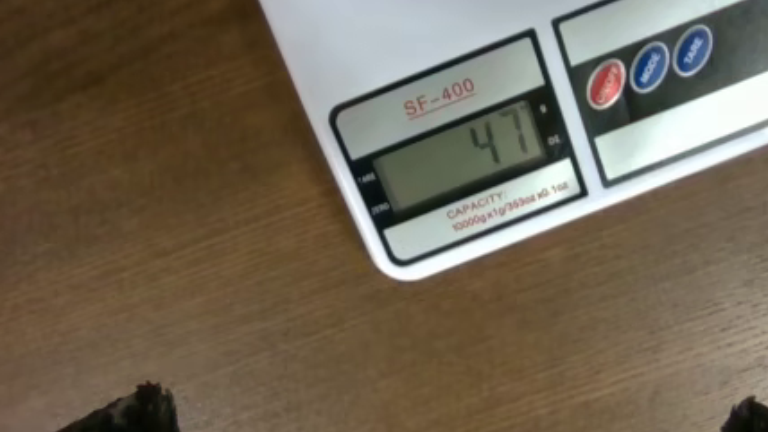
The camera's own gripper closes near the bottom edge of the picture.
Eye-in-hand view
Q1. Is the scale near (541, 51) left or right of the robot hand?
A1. Right.

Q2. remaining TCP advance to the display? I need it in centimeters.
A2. 10.6 centimeters.

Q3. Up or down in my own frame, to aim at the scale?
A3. Up.

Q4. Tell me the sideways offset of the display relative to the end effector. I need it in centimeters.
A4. 0.8 centimeters right.

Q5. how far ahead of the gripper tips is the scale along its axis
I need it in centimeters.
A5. 11.3 centimeters.

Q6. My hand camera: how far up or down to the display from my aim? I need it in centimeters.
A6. 1.2 centimeters up.

